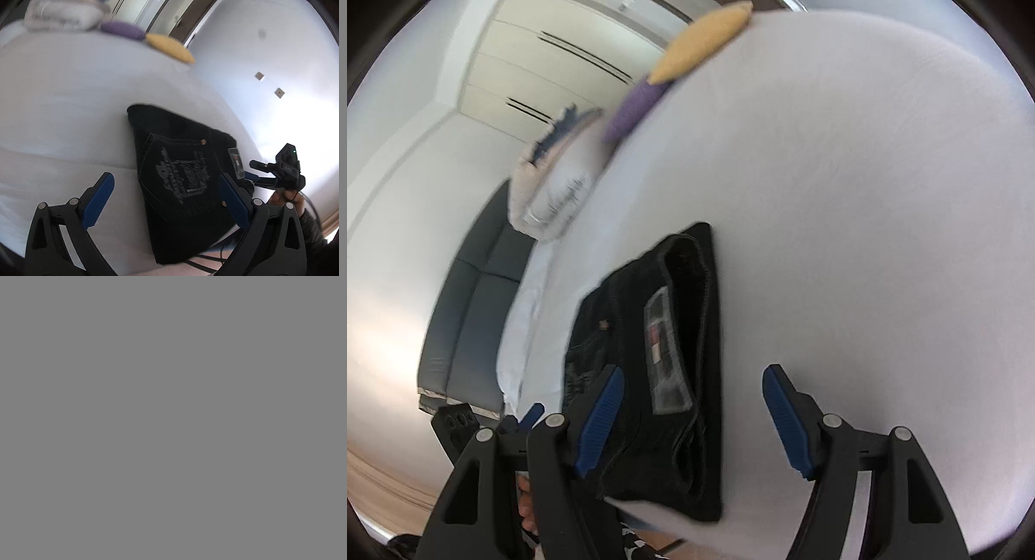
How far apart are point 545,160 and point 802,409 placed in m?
1.46

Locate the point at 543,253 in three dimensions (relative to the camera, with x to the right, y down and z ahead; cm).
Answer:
(-104.4, -30.3, 162.5)

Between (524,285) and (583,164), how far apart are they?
103.1 cm

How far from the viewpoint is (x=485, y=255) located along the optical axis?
162.2 cm

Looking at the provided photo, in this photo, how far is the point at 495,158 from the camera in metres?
2.04

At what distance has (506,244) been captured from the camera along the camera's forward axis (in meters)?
1.77

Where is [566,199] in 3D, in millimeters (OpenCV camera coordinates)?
(-638, -496, 1176)

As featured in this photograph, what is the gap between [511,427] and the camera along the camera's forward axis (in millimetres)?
270

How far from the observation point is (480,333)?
54.10 inches

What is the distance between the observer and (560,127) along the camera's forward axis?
44.25 inches

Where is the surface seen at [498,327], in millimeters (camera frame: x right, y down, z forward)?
(-1345, 217, 1472)

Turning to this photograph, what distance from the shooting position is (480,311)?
1440 mm

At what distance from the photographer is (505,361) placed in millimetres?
1178

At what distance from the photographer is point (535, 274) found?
157.6 centimetres

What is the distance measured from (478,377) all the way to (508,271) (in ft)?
2.78

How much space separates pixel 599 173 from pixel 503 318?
1.23 m

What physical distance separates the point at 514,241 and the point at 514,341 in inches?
41.42
